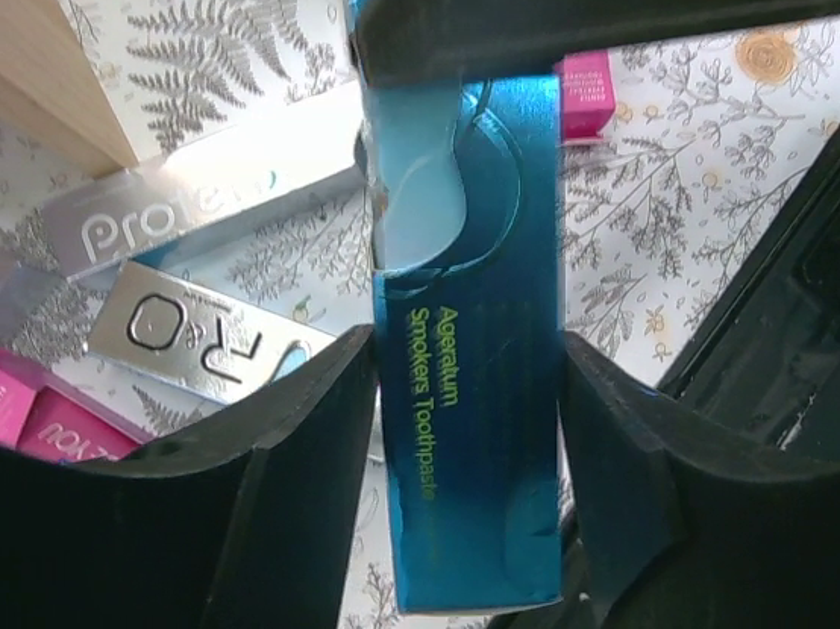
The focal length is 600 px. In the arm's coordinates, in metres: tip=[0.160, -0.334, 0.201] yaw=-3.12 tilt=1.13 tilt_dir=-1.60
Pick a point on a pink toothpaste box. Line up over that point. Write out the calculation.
Pink toothpaste box: pixel (49, 420)
Spot straight below the gripper: (464, 342)
Error right in the picture ≈ -0.183 m
Error up in the picture ≈ -0.021 m
Picture right, in the arm's axes = (cos(yaw), sin(yaw)) = (cos(-3.12), sin(-3.12)) = (-1.000, -0.022)
Picture up, in the arm's axes = (-sin(yaw), cos(yaw)) = (0.022, -1.000)
Move = error right * picture right + error up * picture up = -0.183 * (-1.000, -0.022) + (-0.021) * (0.022, -1.000) = (0.183, 0.025) m
Goal = tip + move = (0.160, -0.334) + (0.183, 0.025) = (0.343, -0.309) m
Distance to move = sqrt(0.183^2 + 0.025^2) = 0.185 m
Lined up already (within 0.02 m)? 0.185 >= 0.02, so no
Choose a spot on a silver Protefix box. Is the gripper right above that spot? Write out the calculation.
Silver Protefix box: pixel (258, 173)
Spot straight below the gripper: (464, 342)
Error right in the picture ≈ -0.091 m
Error up in the picture ≈ 0.100 m
Picture right, in the arm's axes = (cos(yaw), sin(yaw)) = (cos(-3.12), sin(-3.12)) = (-1.000, -0.022)
Picture up, in the arm's axes = (-sin(yaw), cos(yaw)) = (0.022, -1.000)
Move = error right * picture right + error up * picture up = -0.091 * (-1.000, -0.022) + 0.100 * (0.022, -1.000) = (0.093, -0.098) m
Goal = tip + move = (0.160, -0.334) + (0.093, -0.098) = (0.253, -0.432) m
Distance to move = sqrt(0.093^2 + (-0.098)^2) = 0.135 m
Lined up (within 0.02 m)? 0.135 >= 0.02, so no
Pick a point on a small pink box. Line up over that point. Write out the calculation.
Small pink box: pixel (584, 71)
Spot straight below the gripper: (464, 342)
Error right in the picture ≈ 0.080 m
Error up in the picture ≈ 0.168 m
Picture right, in the arm's axes = (cos(yaw), sin(yaw)) = (cos(-3.12), sin(-3.12)) = (-1.000, -0.022)
Picture up, in the arm's axes = (-sin(yaw), cos(yaw)) = (0.022, -1.000)
Move = error right * picture right + error up * picture up = 0.080 * (-1.000, -0.022) + 0.168 * (0.022, -1.000) = (-0.076, -0.170) m
Goal = tip + move = (0.160, -0.334) + (-0.076, -0.170) = (0.084, -0.504) m
Distance to move = sqrt((-0.076)^2 + (-0.170)^2) = 0.186 m
Lined up already (within 0.02 m)? 0.186 >= 0.02, so no
